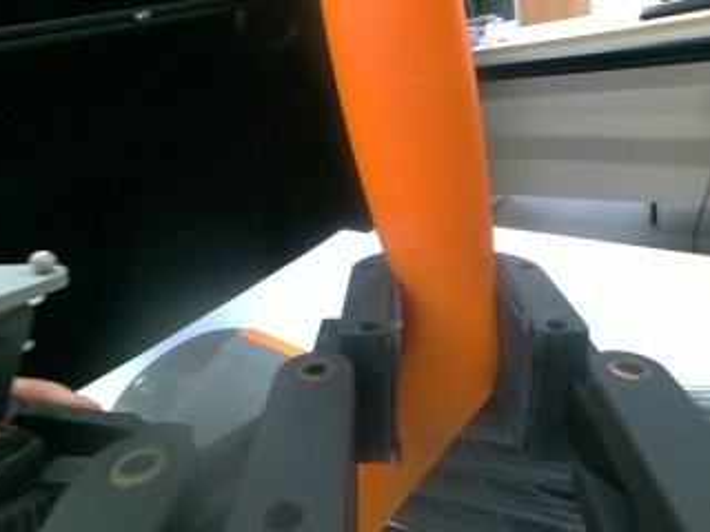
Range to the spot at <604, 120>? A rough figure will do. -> That's 130 centimeters.
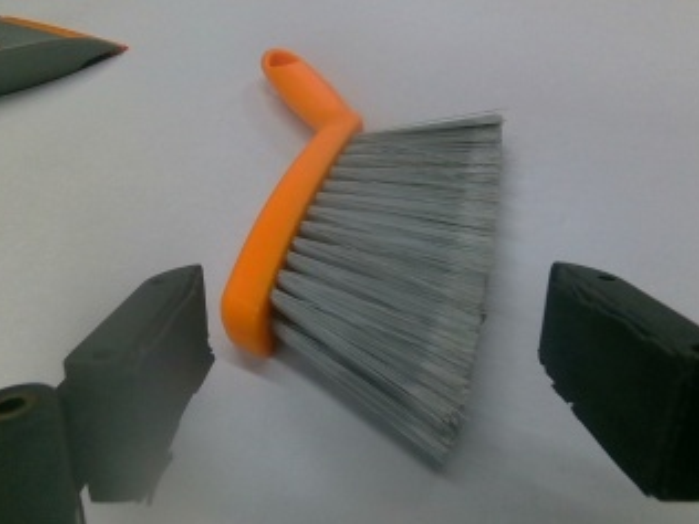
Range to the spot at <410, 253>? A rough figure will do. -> That's 15 centimeters.
